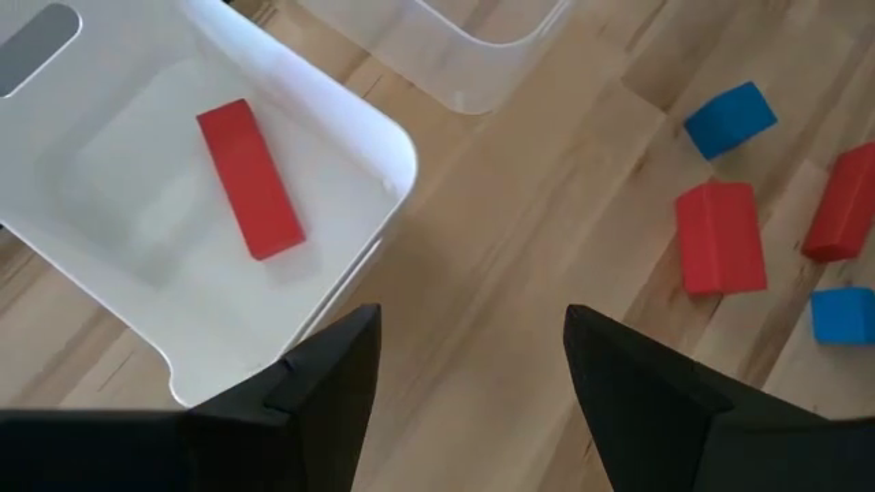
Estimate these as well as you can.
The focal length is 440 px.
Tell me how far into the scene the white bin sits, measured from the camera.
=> about 224 millimeters
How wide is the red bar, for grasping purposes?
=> about 30 millimeters
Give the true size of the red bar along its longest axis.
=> about 93 millimeters
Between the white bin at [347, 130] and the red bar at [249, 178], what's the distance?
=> about 67 millimeters
